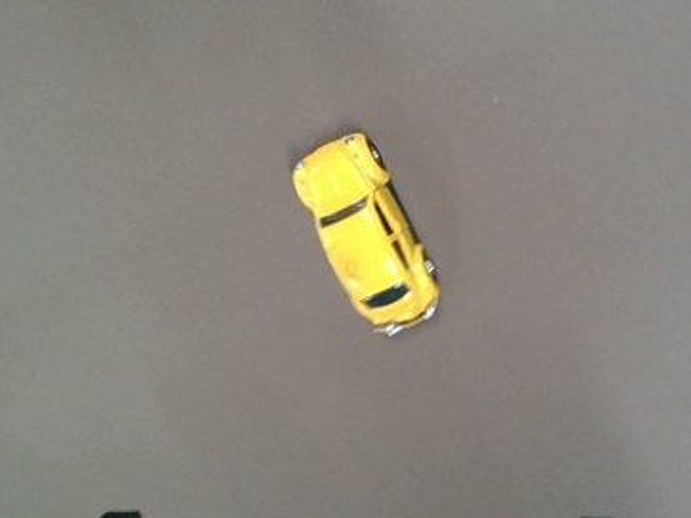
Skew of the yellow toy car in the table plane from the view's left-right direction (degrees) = 60
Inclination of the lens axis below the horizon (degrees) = 69
